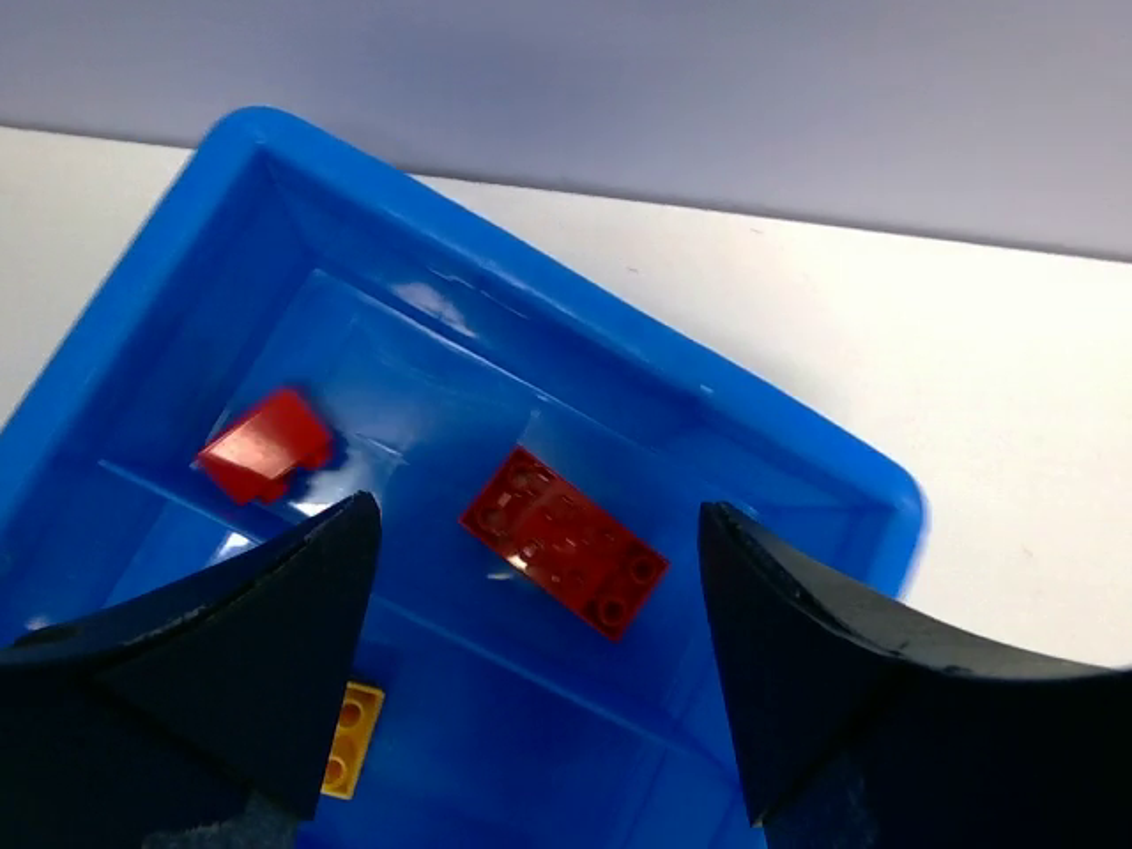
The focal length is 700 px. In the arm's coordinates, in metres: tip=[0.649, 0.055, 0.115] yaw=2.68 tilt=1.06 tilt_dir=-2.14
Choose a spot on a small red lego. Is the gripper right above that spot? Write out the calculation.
Small red lego: at (527, 517)
Spot straight below the gripper: (507, 522)
Offset right in the image ≈ 0.007 m
Offset up in the image ≈ 0.001 m
Image right, in the arm's axes = (cos(yaw), sin(yaw)) = (cos(2.68), sin(2.68)) = (-0.895, 0.445)
Image up, in the arm's axes = (-sin(yaw), cos(yaw)) = (-0.445, -0.895)
Move = offset right × image right + offset up × image up = 0.007 × (-0.895, 0.445) + 0.001 × (-0.445, -0.895) = (-0.007, 0.002) m
Goal = tip + move = (0.649, 0.055) + (-0.007, 0.002) = (0.642, 0.057) m
Length of the move = √((-0.007)² + 0.002²) = 0.007 m
Lined up (within 0.02 m)? 0.007 < 0.02, so yes
